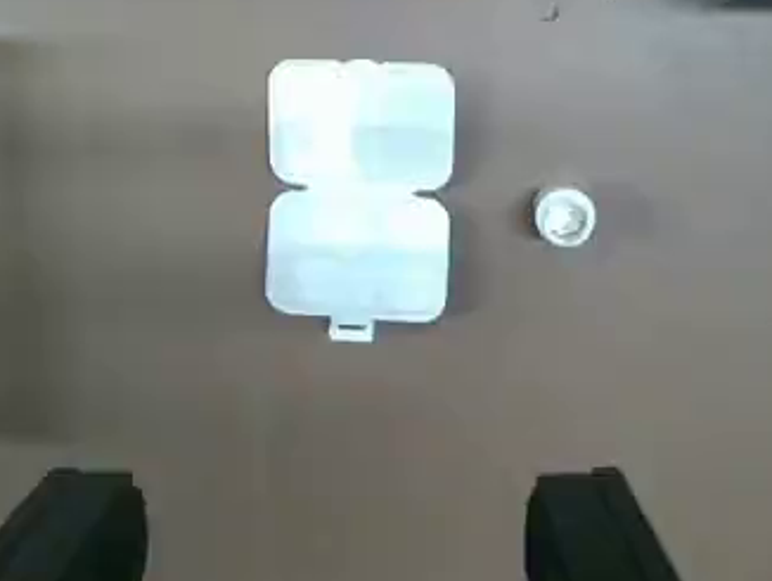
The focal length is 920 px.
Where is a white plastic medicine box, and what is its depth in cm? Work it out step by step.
Pixel: (358, 131)
Opposite edges: (358, 340), (361, 63)
Apparent size = sqrt((361 - 358)^2 + (340 - 63)^2) = 277 px
True size: about 16.4 cm
Depth = focal length * true size / apparent size = 920 * 16.4 / 277 = 54.5 cm
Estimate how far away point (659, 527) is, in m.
0.581
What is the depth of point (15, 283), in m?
0.602
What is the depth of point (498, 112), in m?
0.550
